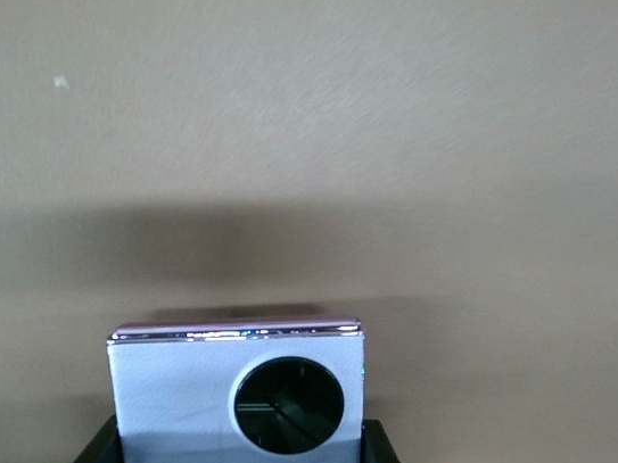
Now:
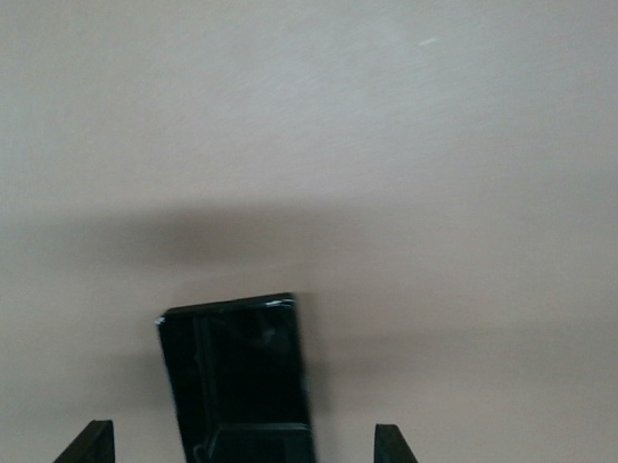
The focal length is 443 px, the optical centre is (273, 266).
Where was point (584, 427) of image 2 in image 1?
out of view
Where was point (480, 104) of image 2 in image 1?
[145, 167]
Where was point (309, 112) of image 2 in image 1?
out of view
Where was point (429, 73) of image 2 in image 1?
[70, 125]
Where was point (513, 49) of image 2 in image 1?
[181, 97]
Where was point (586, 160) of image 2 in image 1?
[298, 245]
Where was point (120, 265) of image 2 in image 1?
out of view
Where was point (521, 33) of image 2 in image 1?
[190, 76]
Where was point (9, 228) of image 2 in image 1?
out of view
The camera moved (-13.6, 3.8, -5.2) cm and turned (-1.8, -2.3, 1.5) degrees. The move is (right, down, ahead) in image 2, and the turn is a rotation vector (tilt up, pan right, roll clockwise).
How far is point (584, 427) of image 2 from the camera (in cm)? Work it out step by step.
In image 1: out of view, so can't triangulate
Depth by eye ≈ 24.4 cm
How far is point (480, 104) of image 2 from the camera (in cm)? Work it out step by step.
In image 1: (145, 167)
Lens distortion: small
With the camera's turn undone = (145, 167) rotated by (1.8, 2.3, -1.5) degrees = (160, 157)
Disparity in x = 160 - 480 = -320 px
Pixels from centre = 160 - 273 = -113 px
Depth = (focal length × move right - pixels from centre × move ahead) / disparity = (443 × (-13.6) - (-113) × (-5.2)) / (-320) = (-6024.8 - 587.6) / (-320) = -6612.4 / (-320) = 20.7 cm
